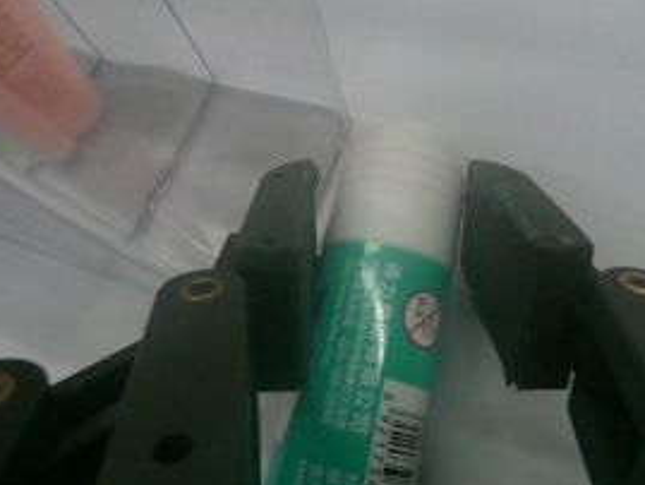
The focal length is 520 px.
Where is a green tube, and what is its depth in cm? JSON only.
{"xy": [375, 330], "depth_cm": 7.7}
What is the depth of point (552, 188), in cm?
11.7
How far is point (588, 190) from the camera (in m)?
0.115
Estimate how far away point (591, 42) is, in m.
0.132
